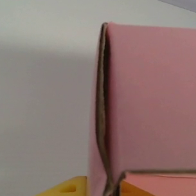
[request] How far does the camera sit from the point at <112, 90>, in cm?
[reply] 7.0 cm
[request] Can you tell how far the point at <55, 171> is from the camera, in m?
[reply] 0.238 m
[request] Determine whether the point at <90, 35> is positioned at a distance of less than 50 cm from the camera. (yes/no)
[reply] yes
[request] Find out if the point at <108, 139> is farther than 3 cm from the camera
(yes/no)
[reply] yes
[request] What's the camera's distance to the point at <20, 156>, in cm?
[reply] 23.2 cm
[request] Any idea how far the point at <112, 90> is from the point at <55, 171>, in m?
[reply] 0.188 m
